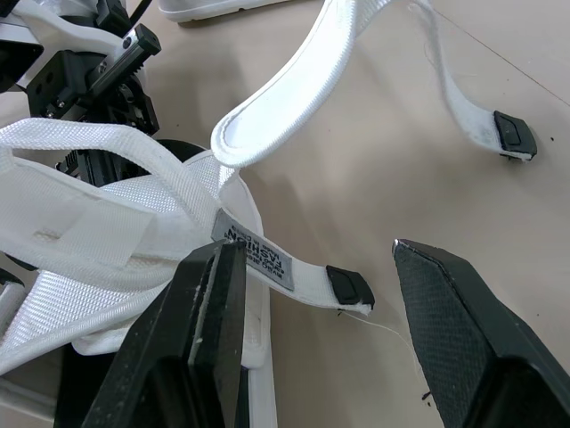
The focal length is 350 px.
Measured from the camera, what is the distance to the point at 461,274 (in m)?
0.073

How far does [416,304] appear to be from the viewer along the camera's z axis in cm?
8.9

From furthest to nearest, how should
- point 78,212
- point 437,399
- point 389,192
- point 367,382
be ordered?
point 389,192, point 367,382, point 78,212, point 437,399

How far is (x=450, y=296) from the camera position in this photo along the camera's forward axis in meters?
0.069

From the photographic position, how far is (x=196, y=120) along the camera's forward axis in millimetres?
245

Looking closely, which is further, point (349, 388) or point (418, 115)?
point (418, 115)

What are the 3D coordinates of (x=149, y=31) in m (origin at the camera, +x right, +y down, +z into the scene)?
(-0.067, -0.091, 0.170)

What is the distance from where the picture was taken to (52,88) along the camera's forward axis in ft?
0.579

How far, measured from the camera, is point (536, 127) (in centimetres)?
17.2

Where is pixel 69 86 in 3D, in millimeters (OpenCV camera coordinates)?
(-107, -65, 171)

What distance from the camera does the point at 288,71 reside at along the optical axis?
111 millimetres

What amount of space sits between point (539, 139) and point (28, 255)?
0.213m

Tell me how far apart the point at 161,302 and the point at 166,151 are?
0.188ft

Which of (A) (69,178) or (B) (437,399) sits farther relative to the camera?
(A) (69,178)

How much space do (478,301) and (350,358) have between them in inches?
3.41

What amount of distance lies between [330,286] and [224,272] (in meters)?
0.071

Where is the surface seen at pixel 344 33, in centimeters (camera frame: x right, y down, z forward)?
(1.6, -5.1, 9.6)

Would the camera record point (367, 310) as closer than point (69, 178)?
No

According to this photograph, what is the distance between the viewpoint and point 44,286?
0.120 metres

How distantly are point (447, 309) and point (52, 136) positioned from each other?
114mm

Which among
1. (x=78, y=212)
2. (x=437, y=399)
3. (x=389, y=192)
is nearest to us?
(x=437, y=399)

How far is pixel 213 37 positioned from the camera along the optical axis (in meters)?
0.283

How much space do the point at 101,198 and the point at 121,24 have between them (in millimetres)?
153
